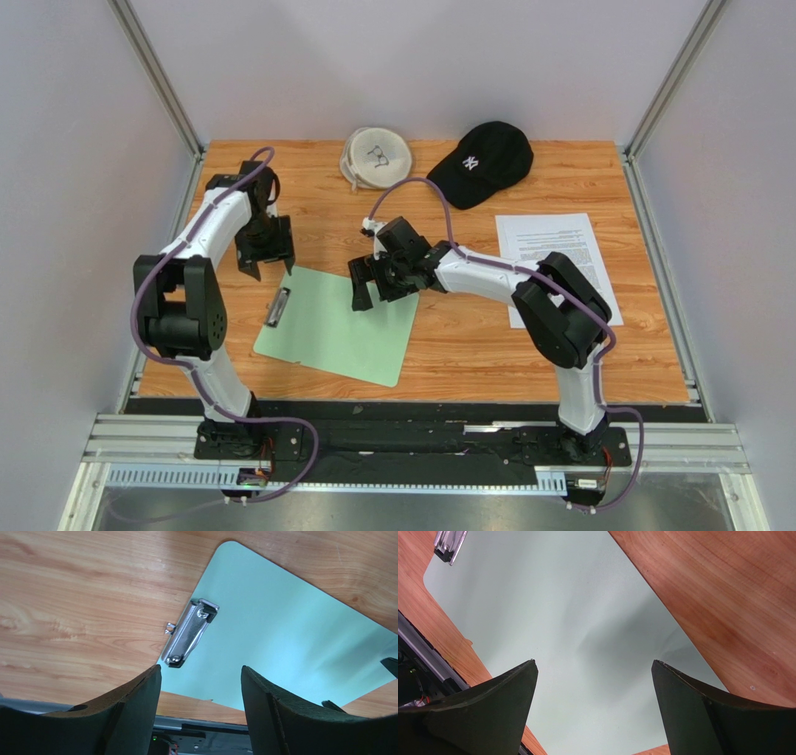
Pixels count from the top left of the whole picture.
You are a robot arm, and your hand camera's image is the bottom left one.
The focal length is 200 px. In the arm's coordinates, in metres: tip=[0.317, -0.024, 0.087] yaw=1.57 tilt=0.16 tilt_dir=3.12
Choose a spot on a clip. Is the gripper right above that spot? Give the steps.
Clip: at (189, 631)
Where the gripper would land: (201, 613)
Offset right in the image ≈ -0.013 m
Offset up in the image ≈ -0.023 m
Image right, in the arm's axes = (cos(yaw), sin(yaw)) = (cos(1.57), sin(1.57)) = (0.001, 1.000)
Image up, in the arm's axes = (-sin(yaw), cos(yaw)) = (-1.000, 0.001)
Move = offset right * image right + offset up * image up = -0.013 * (0.001, 1.000) + (-0.023) * (-1.000, 0.001) = (0.023, -0.013) m
Goal = tip + move = (0.317, -0.024) + (0.023, -0.013) = (0.340, -0.037) m
Distance to move = sqrt(0.023^2 + (-0.013)^2) = 0.026 m
Lined up (within 0.02 m)? 0.026 >= 0.02, so no
